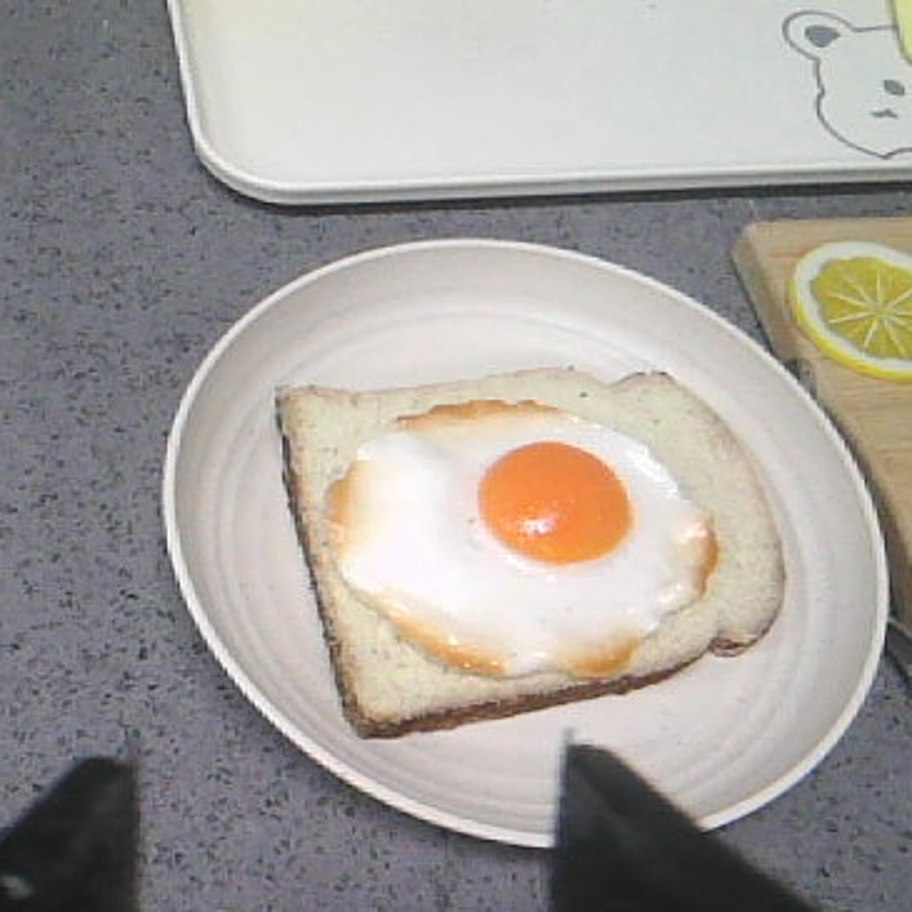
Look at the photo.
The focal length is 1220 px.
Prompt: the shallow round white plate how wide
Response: about 19.4 cm

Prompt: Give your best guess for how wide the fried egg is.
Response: about 9.0 cm

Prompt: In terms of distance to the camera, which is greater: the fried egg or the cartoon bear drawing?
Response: the cartoon bear drawing

